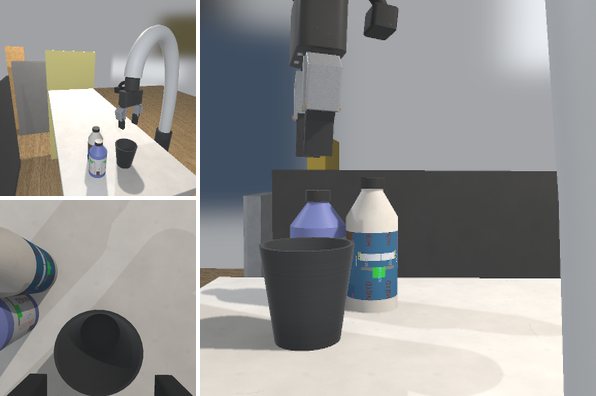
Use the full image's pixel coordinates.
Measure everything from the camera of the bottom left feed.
Relative to the gripper, the bottle at (9, 320) is on the left.
The vertical component of the bottle at (9, 320)'s offset from the gripper axis, in the wrist image, is 3.3cm up.
Looking down the gripper's axis, the fingertips are behind the bottle at (9, 320) by 8.4cm.
